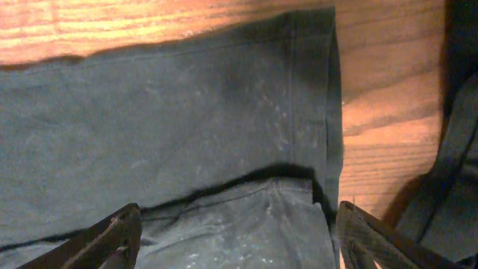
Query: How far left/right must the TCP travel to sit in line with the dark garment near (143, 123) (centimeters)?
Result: Left 6.5 centimetres.
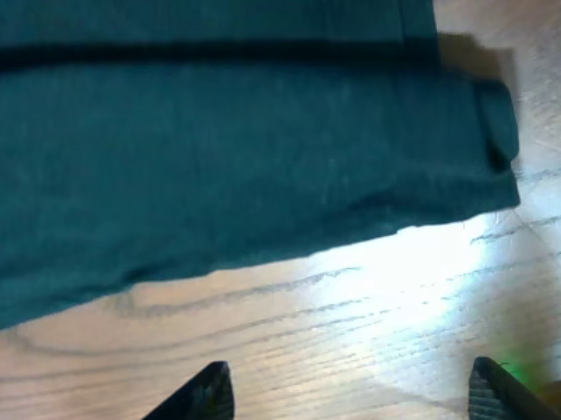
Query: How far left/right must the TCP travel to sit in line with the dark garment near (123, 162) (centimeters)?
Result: Left 8.8 centimetres.
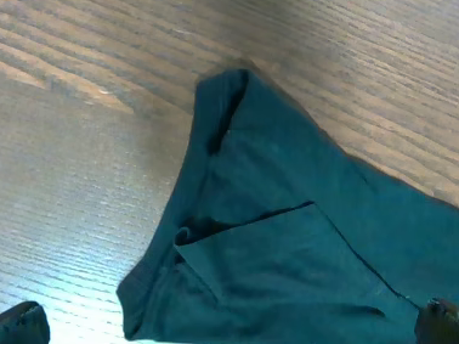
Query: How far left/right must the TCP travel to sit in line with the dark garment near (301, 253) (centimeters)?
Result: Right 5.0 centimetres.
